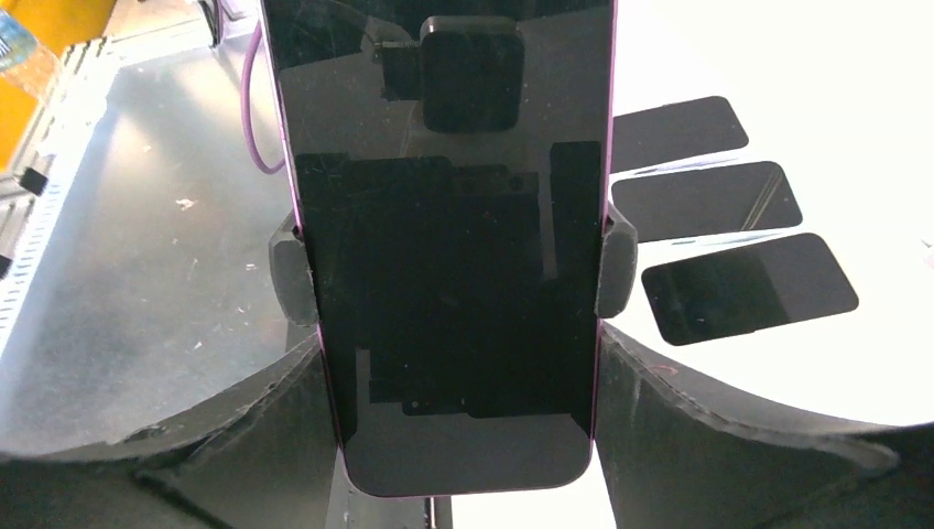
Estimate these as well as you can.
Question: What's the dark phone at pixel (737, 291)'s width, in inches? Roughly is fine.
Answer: around 3 inches

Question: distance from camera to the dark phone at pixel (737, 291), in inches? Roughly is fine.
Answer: around 15 inches

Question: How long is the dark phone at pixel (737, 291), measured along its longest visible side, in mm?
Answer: around 148 millimetres

